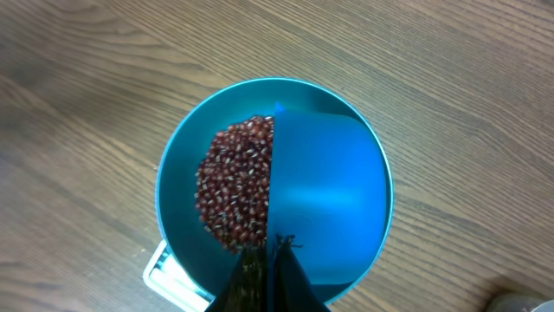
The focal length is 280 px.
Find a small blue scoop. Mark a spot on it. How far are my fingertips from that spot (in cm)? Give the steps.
Where the fingertips would meet: pixel (274, 258), depth: about 9.5 cm
Small blue scoop: pixel (327, 189), depth: about 10.2 cm
Ahead = object depth - fingertip depth = 10.2 - 9.5 = 0.7 cm
Right of the fingertips: about 1.9 cm
Down from the fingertips: about -2.2 cm
Distance = sqrt(ahead^2 + right^2 + down^2) = sqrt(0.7^2 + 1.9^2 + (-2.2)^2) = 3.0 cm
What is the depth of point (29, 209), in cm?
30.2
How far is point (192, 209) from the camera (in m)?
0.235
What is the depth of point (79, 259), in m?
0.297
